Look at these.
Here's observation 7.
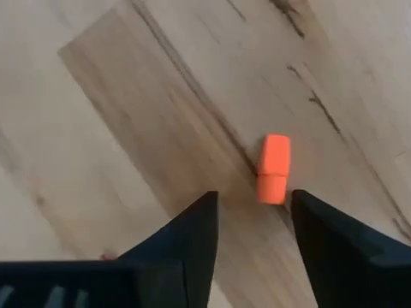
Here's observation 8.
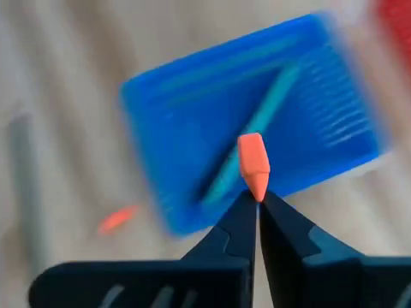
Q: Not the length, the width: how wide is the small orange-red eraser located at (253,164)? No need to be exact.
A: 0.01 meters.
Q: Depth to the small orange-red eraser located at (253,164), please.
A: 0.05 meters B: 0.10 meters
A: B
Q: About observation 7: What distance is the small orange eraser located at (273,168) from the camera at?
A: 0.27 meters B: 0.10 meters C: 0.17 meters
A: B
